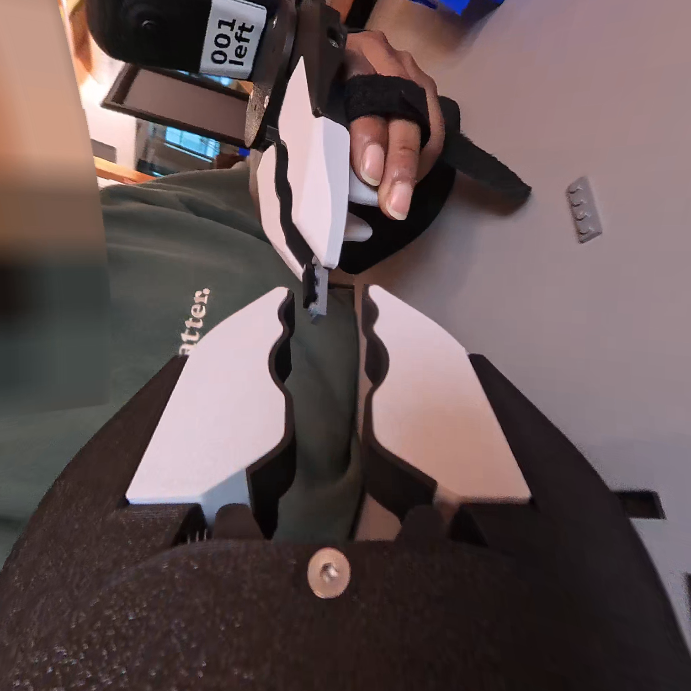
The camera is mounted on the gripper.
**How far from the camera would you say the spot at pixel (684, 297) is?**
13.4 cm

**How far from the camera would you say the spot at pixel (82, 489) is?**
6.4 cm

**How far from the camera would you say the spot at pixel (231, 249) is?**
34.3 cm

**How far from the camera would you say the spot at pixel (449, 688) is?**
4.4 cm

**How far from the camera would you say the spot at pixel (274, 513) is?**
25.1 cm

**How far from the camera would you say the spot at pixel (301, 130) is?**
14.0 cm

